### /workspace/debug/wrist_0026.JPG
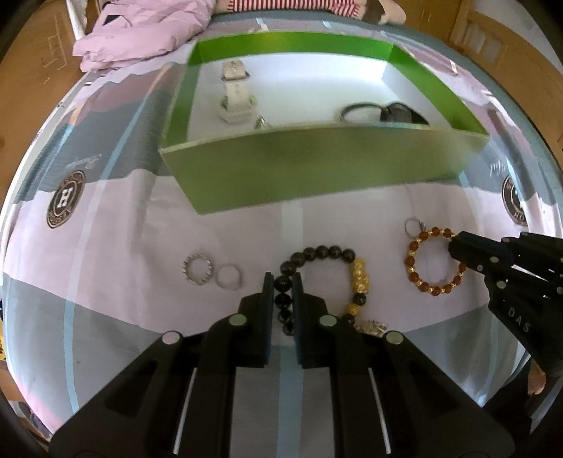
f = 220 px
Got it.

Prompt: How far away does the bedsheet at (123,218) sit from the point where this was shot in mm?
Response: 146 millimeters

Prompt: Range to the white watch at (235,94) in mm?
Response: 155 millimeters

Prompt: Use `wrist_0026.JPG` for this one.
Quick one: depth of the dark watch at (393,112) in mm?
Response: 187 millimeters

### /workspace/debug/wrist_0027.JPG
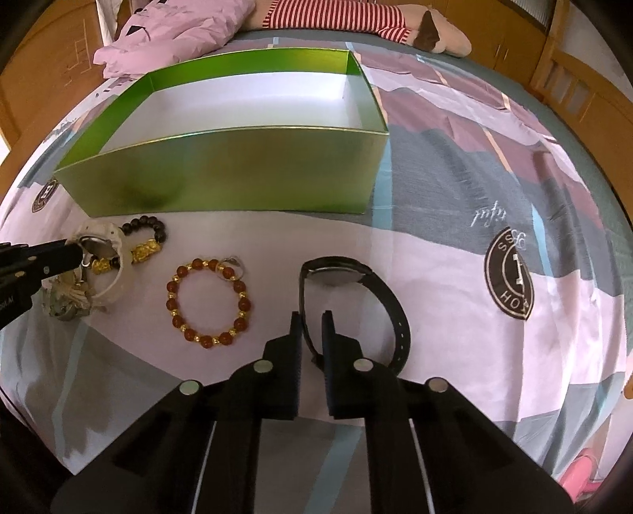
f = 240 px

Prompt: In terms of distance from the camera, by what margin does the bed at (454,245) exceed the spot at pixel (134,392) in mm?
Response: 58 millimeters

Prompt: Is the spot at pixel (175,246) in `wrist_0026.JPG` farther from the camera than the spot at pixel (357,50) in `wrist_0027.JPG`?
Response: Nope

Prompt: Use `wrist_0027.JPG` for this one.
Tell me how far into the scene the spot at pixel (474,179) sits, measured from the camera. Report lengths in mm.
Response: 183 millimeters

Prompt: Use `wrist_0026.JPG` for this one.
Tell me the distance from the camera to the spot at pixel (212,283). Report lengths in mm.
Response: 132 millimeters

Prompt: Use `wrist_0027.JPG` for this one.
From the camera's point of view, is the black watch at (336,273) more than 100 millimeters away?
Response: Yep

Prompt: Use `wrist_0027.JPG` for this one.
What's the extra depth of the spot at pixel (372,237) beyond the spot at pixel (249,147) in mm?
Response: 42 millimeters

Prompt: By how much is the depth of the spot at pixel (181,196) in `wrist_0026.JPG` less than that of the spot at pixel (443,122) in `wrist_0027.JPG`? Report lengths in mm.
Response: 78 millimeters

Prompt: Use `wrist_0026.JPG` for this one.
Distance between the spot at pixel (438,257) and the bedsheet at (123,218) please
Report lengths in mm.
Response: 263 millimeters

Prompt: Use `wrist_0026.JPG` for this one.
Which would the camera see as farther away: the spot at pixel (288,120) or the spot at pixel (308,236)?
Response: The spot at pixel (288,120)

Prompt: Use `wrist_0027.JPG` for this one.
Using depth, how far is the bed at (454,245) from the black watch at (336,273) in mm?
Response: 96 millimeters

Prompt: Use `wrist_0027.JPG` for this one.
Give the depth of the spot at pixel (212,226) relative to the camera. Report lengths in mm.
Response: 161 millimeters

